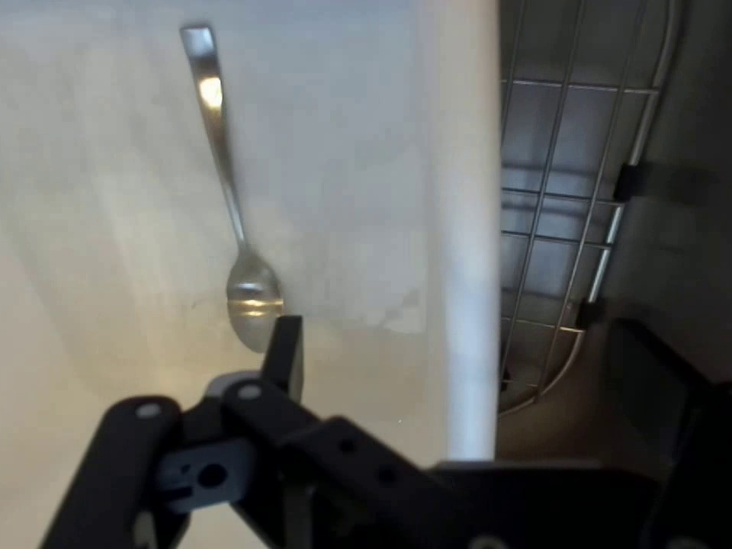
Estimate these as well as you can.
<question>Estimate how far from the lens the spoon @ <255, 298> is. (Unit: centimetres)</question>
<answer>36.0 centimetres</answer>
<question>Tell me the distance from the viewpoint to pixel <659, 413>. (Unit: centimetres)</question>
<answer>13.5 centimetres</answer>
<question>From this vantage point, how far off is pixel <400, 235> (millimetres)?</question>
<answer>323 millimetres</answer>
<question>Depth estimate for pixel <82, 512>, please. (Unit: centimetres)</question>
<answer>8.0 centimetres</answer>
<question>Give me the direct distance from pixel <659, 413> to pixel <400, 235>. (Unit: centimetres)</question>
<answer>20.3 centimetres</answer>
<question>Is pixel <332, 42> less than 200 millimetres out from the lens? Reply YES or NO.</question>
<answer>NO</answer>
